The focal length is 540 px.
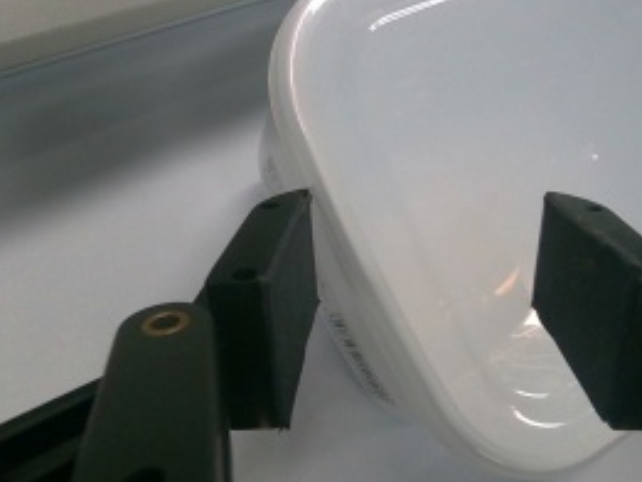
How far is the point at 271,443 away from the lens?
0.145 m

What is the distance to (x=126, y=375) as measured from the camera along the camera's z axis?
67 mm

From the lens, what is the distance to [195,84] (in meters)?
0.187

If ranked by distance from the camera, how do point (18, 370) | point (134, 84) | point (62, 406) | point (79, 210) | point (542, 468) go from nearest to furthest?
point (62, 406) → point (542, 468) → point (18, 370) → point (79, 210) → point (134, 84)

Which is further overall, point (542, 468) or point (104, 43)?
point (104, 43)

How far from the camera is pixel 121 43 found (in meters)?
0.185

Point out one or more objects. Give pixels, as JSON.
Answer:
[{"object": "container", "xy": [510, 175]}]

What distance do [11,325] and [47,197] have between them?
0.120 ft

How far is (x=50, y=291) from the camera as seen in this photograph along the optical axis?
0.485 feet

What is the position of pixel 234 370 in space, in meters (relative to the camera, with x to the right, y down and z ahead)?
(-0.012, 0.019, 0.080)

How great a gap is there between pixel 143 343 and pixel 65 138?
0.116m

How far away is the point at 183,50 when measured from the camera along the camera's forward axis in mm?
191

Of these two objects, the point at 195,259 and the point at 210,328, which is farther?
the point at 195,259

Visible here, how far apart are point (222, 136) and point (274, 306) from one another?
0.114m

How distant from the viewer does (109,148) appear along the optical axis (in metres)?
0.169

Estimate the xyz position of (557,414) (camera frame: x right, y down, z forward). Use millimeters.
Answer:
(52, 38, 112)

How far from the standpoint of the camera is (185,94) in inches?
7.25

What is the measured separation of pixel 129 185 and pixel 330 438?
0.094m
